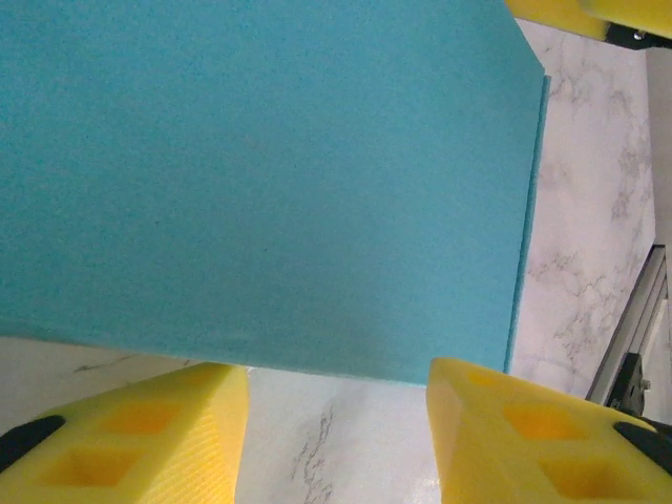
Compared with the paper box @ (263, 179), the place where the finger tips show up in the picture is lower.
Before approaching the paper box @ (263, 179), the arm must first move 1.7 cm left and 4.2 cm up.
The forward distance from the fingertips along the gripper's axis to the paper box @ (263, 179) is 1.7 cm.
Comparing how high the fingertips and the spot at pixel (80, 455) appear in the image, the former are higher.
